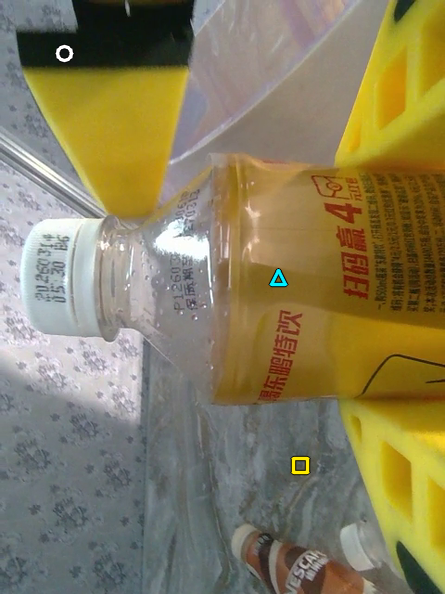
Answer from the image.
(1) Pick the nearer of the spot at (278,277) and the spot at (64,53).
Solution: The spot at (278,277)
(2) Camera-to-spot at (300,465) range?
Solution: 38.8 centimeters
